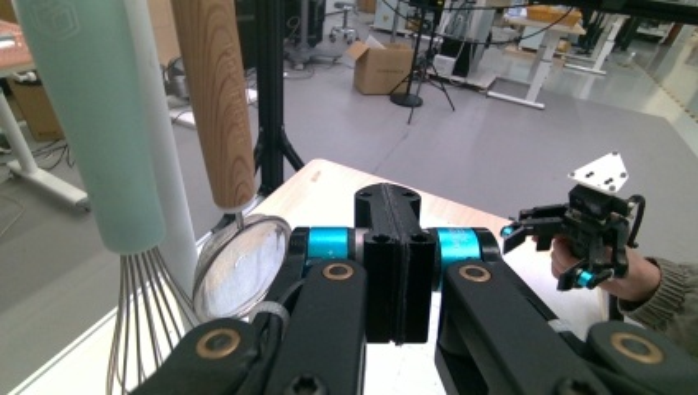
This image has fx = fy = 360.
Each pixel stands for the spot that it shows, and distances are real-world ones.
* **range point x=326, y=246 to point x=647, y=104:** 189 inches
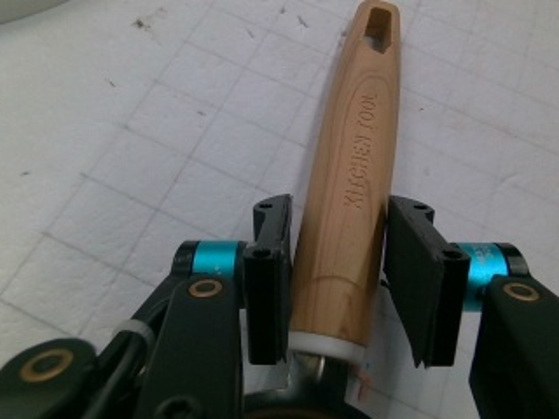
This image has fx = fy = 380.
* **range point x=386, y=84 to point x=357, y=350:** 3 inches
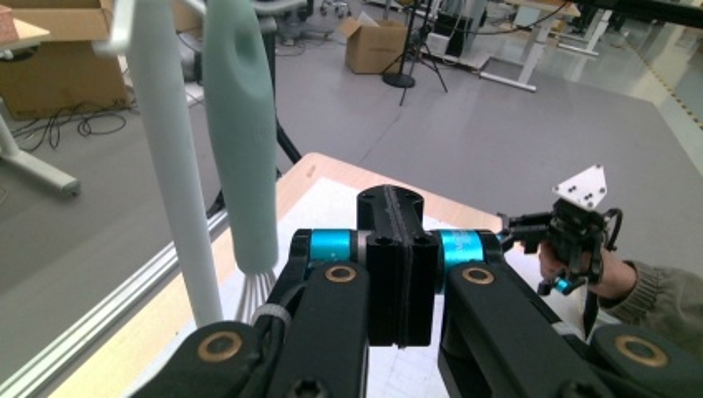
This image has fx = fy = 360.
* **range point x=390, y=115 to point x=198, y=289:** 92 inches
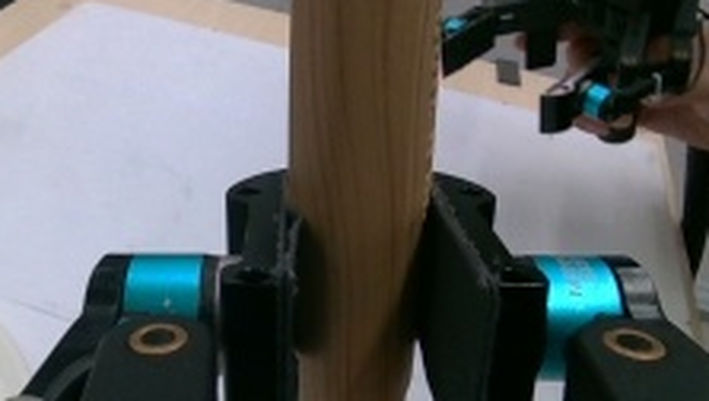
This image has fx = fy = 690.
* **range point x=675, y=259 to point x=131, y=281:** 17 inches
